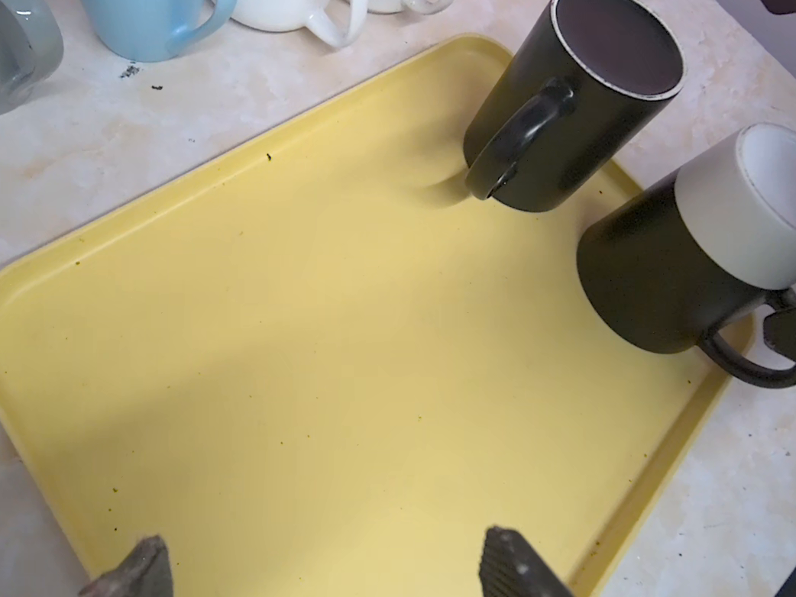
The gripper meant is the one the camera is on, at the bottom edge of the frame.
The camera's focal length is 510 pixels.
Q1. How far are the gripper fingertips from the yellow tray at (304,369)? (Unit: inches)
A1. The yellow tray at (304,369) is 6.3 inches away.

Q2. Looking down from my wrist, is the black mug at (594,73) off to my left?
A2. No

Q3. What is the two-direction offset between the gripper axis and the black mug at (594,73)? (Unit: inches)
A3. Move 5.2 inches right and 2.3 inches up.

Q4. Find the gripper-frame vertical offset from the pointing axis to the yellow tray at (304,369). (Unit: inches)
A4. Go 2.5 inches down.

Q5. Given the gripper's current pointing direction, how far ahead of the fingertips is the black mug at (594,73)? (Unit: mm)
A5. Looks like 202 millimetres.

